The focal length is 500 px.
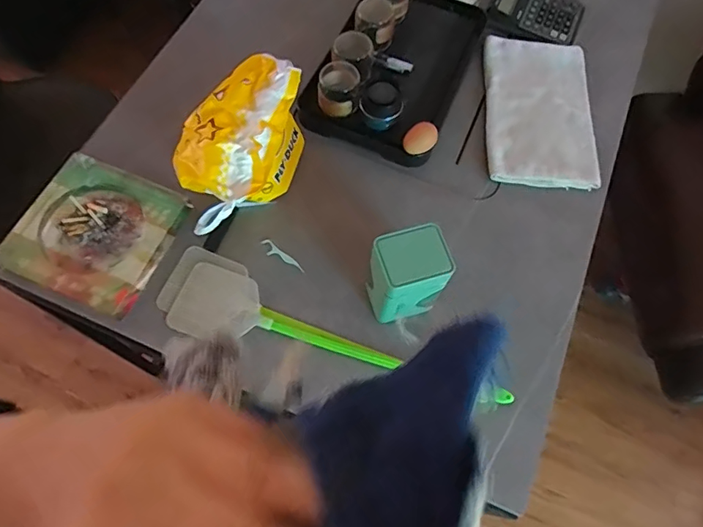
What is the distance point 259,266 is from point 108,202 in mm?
256

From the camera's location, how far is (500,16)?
97.2cm

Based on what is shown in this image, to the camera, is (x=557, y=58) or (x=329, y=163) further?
(x=557, y=58)

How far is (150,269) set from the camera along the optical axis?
0.73 m

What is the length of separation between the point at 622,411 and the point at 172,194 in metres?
1.42

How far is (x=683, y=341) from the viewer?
1.16 m

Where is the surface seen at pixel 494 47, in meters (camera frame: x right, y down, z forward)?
(0.269, -0.407, 0.940)

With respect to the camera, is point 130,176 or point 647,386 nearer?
point 130,176

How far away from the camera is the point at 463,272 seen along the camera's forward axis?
2.481 feet

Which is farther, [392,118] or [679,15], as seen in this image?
[679,15]

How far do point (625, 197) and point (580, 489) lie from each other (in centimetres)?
84.9

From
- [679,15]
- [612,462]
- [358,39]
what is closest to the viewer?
[358,39]

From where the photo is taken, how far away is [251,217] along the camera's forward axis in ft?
2.52

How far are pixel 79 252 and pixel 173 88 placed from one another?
0.33 metres

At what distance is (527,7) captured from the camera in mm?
984

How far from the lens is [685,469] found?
148.7 cm

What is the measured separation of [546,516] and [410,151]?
118.3 centimetres

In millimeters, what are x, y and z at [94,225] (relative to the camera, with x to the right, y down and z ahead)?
(-387, -57, 752)

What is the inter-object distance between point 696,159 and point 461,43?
820mm

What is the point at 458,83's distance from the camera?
89.7 cm

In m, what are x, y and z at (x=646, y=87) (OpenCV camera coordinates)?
(0.781, -0.465, 1.322)

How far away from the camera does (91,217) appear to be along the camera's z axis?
29.71 inches

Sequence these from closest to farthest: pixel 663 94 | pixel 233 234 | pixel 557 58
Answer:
pixel 233 234, pixel 557 58, pixel 663 94
